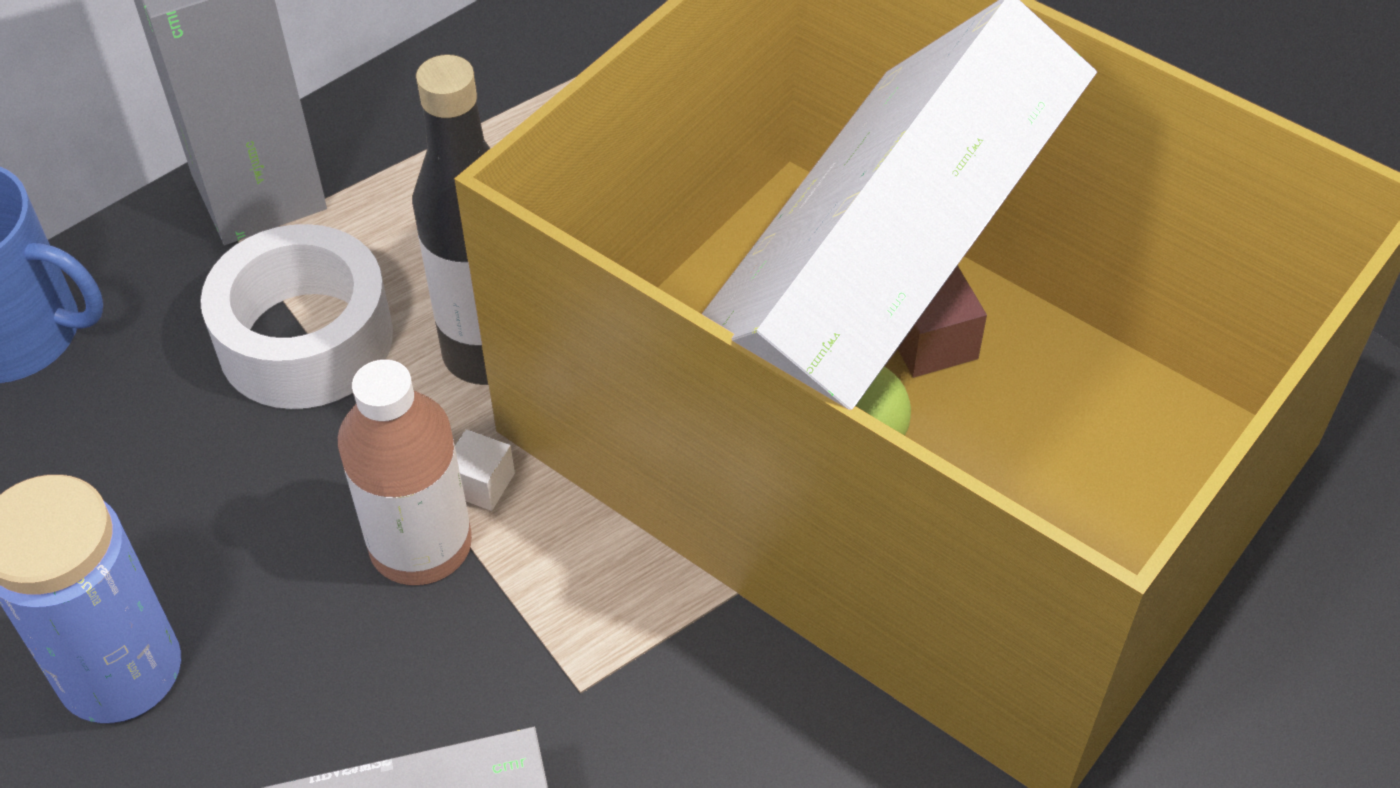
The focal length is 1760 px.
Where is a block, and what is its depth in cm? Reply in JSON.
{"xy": [483, 468], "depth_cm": 102.6}
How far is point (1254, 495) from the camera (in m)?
0.918
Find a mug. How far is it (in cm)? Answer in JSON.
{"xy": [36, 289], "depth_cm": 107.4}
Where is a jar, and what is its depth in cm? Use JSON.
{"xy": [83, 600], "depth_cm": 86.6}
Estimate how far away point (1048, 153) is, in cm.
104.7
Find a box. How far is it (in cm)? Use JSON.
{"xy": [900, 200], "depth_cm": 82.7}
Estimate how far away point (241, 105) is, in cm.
109.3
